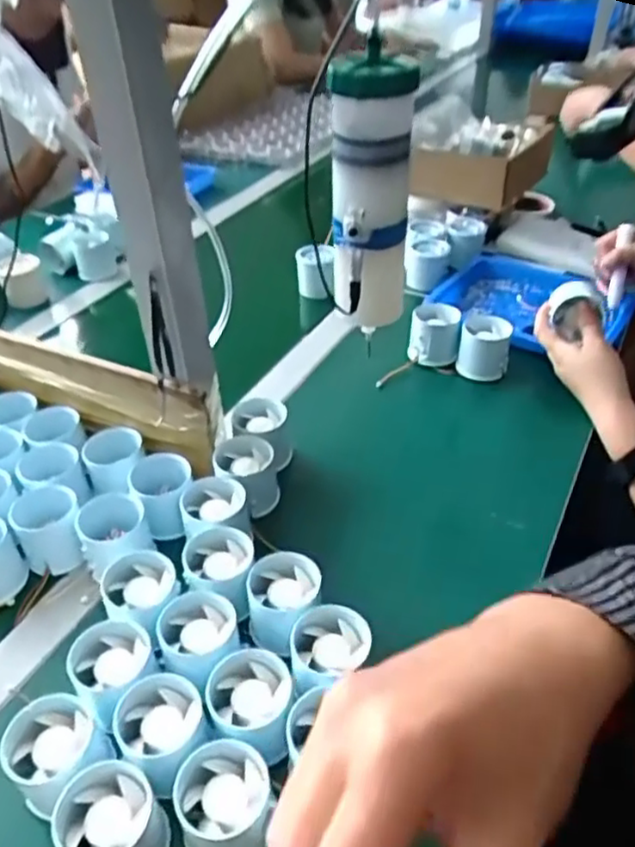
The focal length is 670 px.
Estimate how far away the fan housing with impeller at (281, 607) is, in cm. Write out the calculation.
Opposite edges: (284, 551), (284, 658)
Real size: about 7.7 cm
Size in the image = 658 - 551 = 107 px
Distance = focal length * real size / size in the image = 670 * 7.7 / 107 = 48.2 cm
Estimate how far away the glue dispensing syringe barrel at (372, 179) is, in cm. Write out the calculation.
Opposite edges: (374, 26), (372, 332)
Real size: about 21.1 cm
Size in the image = sqrt((374 - 372)^2 + (332 - 26)^2) = 306 px
Distance = focal length * real size / size in the image = 670 * 21.1 / 306 = 46.2 cm
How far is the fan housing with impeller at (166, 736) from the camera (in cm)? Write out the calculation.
Opposite edges: (188, 679), (133, 764)
Real size: about 6.1 cm
Size in the image = sqrt((188 - 133)^2 + (764 - 679)^2) = 101 px
Distance = focal length * real size / size in the image = 670 * 6.1 / 101 = 40.5 cm
